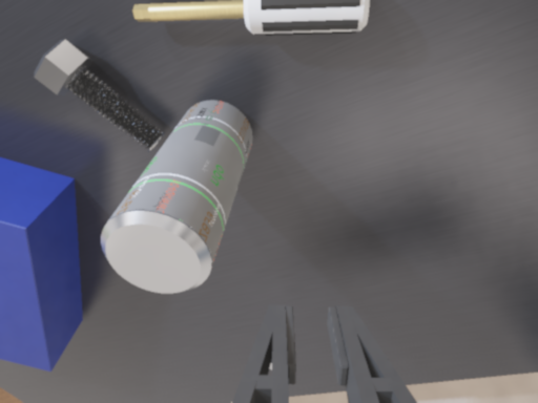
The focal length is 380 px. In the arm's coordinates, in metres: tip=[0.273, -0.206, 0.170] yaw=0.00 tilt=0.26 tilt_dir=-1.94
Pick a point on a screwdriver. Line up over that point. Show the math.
Screwdriver: pixel (268, 15)
Going straight down, the gripper lands at: (318, 84)
Offset right in the image: about -0.030 m
Offset up in the image: about 0.047 m
Image right, in the arm's axes = (cos(yaw), sin(yaw)) = (cos(0.00), sin(0.00)) = (1.000, 0.000)
Image up, in the arm's axes = (-sin(yaw), cos(yaw)) = (0.000, 1.000)
Move = offset right * image right + offset up * image up = -0.030 * (1.000, 0.000) + 0.047 * (0.000, 1.000) = (-0.030, 0.047) m
Goal = tip + move = (0.273, -0.206) + (-0.030, 0.047) = (0.243, -0.159) m
Distance to move = sqrt((-0.030)^2 + 0.047^2) = 0.056 m
Lined up already (within 0.02 m)? 0.056 >= 0.02, so no
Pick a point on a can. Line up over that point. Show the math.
Can: pixel (181, 202)
Going straight down, the gripper lands at: (318, 84)
Offset right in the image: about -0.059 m
Offset up in the image: about -0.015 m
Image right, in the arm's axes = (cos(yaw), sin(yaw)) = (cos(0.00), sin(0.00)) = (1.000, 0.000)
Image up, in the arm's axes = (-sin(yaw), cos(yaw)) = (0.000, 1.000)
Move = offset right * image right + offset up * image up = -0.059 * (1.000, 0.000) + (-0.015) * (0.000, 1.000) = (-0.059, -0.015) m
Goal = tip + move = (0.273, -0.206) + (-0.059, -0.015) = (0.214, -0.221) m
Distance to move = sqrt((-0.059)^2 + (-0.015)^2) = 0.061 m
Lined up already (within 0.02 m)? 0.061 >= 0.02, so no
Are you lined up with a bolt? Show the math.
Bolt: pixel (75, 76)
Going straight down, the gripper lands at: (318, 84)
Offset right in the image: about -0.156 m
Offset up in the image: about 0.007 m
Image right, in the arm's axes = (cos(yaw), sin(yaw)) = (cos(0.00), sin(0.00)) = (1.000, 0.000)
Image up, in the arm's axes = (-sin(yaw), cos(yaw)) = (0.000, 1.000)
Move = offset right * image right + offset up * image up = -0.156 * (1.000, 0.000) + 0.007 * (0.000, 1.000) = (-0.156, 0.007) m
Goal = tip + move = (0.273, -0.206) + (-0.156, 0.007) = (0.117, -0.199) m
Distance to move = sqrt((-0.156)^2 + 0.007^2) = 0.156 m
Lined up (within 0.02 m)? 0.156 >= 0.02, so no
